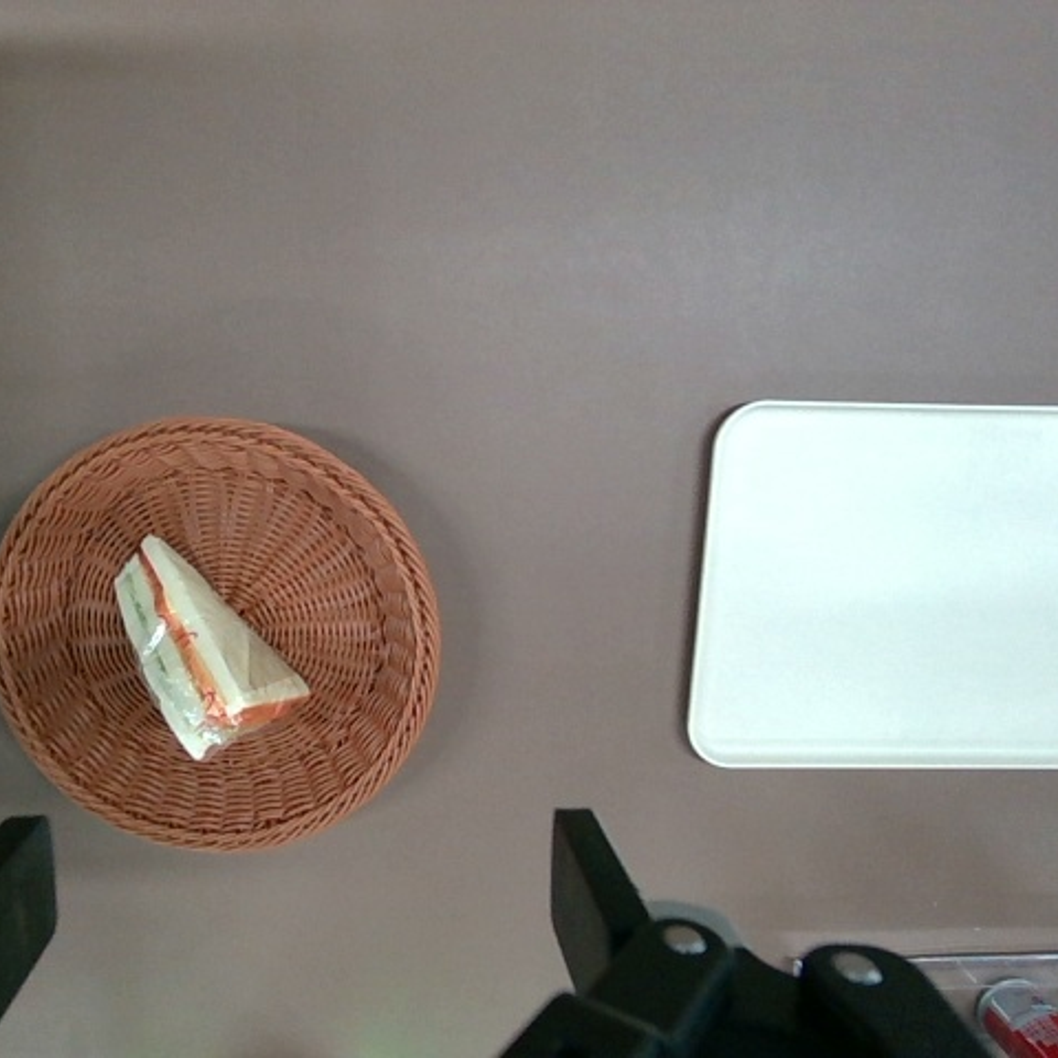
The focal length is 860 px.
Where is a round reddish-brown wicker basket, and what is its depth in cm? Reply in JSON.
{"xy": [344, 530], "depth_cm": 57.4}
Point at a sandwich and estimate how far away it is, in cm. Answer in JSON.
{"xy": [208, 651], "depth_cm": 50.4}
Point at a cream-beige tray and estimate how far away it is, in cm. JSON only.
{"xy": [904, 585], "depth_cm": 60.3}
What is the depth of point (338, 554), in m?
0.581
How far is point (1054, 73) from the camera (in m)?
0.536
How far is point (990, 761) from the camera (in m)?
0.632
